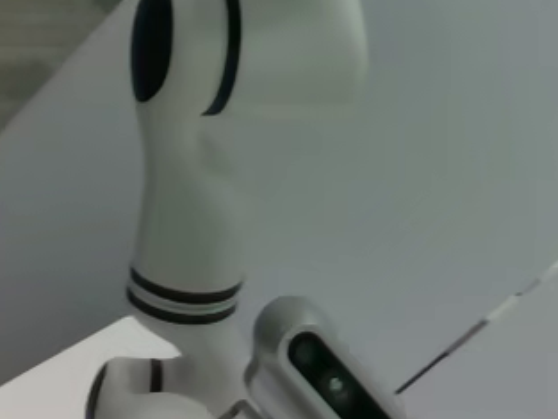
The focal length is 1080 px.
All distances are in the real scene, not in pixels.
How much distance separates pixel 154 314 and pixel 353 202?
1.223ft

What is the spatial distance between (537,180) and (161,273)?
0.397m

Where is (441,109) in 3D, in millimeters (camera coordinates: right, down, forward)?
(131, -81, 865)

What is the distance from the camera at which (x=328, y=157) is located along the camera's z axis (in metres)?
0.909

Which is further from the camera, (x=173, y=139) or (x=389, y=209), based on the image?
(x=389, y=209)

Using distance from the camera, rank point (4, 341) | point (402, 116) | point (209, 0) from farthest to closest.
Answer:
point (4, 341), point (402, 116), point (209, 0)

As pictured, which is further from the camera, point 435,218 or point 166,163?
point 435,218

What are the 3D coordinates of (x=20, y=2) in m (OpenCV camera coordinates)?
(-0.780, -0.630, 3.338)

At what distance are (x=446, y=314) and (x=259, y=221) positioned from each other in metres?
0.181

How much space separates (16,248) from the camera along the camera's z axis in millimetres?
1047

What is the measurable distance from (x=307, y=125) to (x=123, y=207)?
0.196 m

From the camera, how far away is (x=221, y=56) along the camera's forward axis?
19.08 inches

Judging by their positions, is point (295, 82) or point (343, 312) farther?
point (343, 312)

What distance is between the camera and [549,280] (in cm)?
85.0

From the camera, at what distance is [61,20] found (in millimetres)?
3490

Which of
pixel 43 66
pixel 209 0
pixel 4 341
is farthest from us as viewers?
pixel 43 66

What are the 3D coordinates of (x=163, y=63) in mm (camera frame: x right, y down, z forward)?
(-52, -66, 492)

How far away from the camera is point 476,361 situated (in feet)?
2.902

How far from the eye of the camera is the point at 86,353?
0.854m

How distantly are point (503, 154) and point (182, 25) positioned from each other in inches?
16.99

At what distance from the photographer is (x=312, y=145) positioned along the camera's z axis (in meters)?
0.913

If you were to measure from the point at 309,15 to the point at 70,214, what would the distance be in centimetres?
58.2

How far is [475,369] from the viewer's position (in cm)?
88.7
